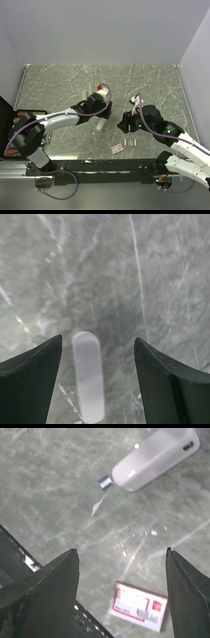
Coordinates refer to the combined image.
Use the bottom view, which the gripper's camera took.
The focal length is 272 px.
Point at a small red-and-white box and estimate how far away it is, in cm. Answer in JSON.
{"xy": [140, 607], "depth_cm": 31.4}
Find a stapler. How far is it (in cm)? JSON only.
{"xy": [154, 461], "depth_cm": 29.4}
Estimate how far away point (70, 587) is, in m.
0.13
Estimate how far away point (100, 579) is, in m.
0.35
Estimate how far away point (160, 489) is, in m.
0.33
